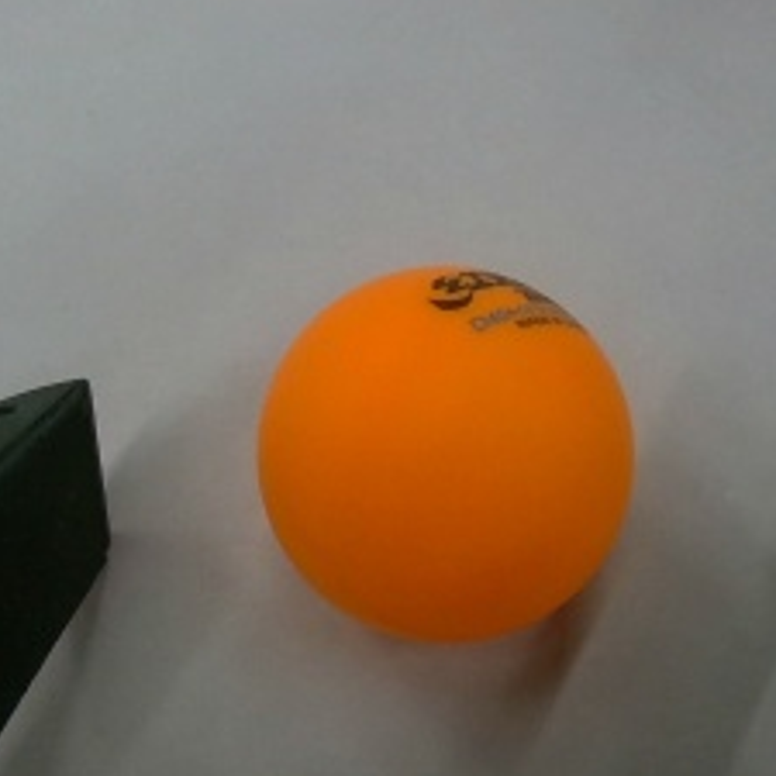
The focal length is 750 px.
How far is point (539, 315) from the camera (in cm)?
7.1
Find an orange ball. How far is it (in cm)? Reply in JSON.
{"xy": [446, 456], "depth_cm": 6.6}
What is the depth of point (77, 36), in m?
0.14
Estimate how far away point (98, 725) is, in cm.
8.7
